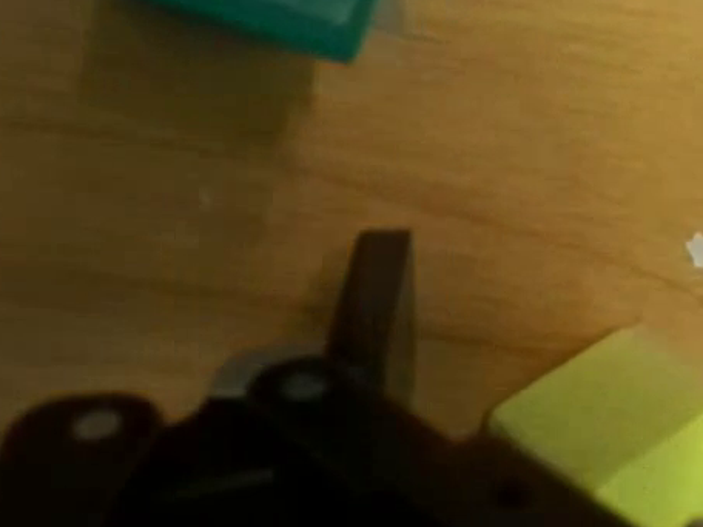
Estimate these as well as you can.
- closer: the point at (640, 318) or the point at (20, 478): the point at (20, 478)
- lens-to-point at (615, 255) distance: 18.6 cm
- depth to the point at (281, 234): 17.4 cm
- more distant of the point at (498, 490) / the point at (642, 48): the point at (642, 48)
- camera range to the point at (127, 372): 17.4 cm
